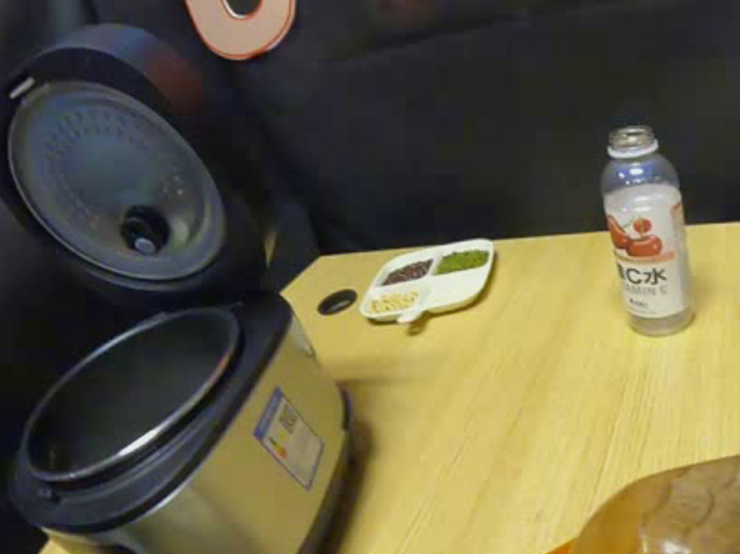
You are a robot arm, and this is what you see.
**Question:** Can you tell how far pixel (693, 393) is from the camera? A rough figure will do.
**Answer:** 0.39 m

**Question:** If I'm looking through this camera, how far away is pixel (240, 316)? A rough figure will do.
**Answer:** 0.46 m

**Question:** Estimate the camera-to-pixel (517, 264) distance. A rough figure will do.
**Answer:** 0.70 m

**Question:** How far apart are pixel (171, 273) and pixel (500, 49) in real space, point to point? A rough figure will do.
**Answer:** 0.47 m

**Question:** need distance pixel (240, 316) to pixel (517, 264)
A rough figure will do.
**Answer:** 0.38 m

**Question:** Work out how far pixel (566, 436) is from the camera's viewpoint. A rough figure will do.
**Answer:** 0.41 m

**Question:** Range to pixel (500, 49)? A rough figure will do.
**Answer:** 0.66 m

